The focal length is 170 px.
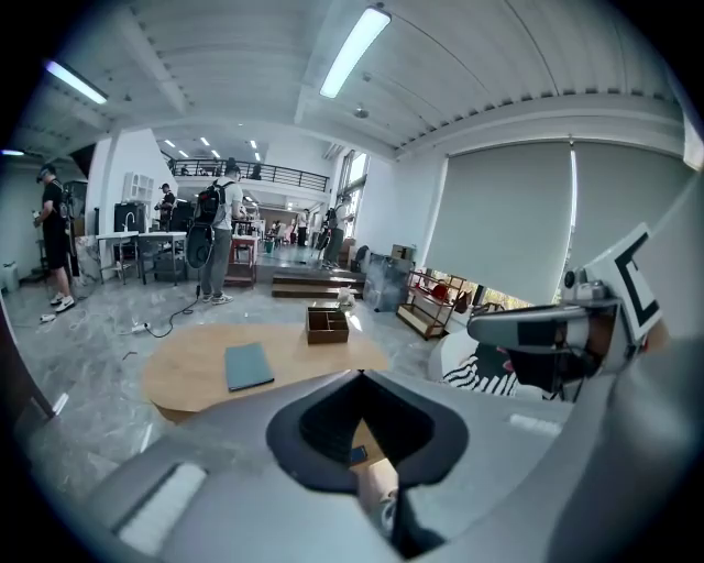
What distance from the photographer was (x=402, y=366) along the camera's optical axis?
4.305 feet

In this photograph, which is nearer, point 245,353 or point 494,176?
point 245,353

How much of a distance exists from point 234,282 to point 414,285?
104.82 inches

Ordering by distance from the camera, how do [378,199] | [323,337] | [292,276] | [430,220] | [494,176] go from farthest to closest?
[378,199], [292,276], [430,220], [494,176], [323,337]

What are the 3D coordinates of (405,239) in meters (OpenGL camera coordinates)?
(0.749, 0.780, -2.542)

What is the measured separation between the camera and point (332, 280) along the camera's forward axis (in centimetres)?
275.8

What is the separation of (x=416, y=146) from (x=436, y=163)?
517mm

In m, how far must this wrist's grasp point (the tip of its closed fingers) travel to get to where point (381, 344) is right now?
1.566

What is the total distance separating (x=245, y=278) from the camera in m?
2.214

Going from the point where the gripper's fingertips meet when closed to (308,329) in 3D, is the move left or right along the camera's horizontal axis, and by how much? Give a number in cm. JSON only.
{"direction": "left", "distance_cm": 22.9}

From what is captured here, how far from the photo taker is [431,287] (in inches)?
94.20

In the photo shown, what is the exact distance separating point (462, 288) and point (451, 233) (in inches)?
29.74

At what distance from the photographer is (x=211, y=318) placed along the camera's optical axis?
1.336 meters

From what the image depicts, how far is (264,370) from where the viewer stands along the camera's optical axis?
19.64 inches

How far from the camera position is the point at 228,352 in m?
0.521

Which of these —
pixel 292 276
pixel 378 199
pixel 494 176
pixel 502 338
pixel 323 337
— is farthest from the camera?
pixel 378 199

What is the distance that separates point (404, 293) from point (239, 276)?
248.0 centimetres

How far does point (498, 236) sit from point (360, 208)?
3.247 metres

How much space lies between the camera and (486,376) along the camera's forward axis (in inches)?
37.87

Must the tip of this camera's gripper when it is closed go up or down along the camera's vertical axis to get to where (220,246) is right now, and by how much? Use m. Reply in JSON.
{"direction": "up", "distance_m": 0.491}

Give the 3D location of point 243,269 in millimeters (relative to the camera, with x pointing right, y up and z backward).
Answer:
(-1711, 270, -2190)

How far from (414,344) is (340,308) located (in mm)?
1175

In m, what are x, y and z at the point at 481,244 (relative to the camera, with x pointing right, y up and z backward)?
(1.455, 0.515, -1.680)

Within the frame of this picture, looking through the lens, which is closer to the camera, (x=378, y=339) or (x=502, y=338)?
(x=502, y=338)

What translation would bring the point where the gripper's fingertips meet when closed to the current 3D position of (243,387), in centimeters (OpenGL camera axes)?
(-36.7, -25.9, -30.4)

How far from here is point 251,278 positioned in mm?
2259

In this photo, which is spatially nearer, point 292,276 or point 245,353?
point 245,353
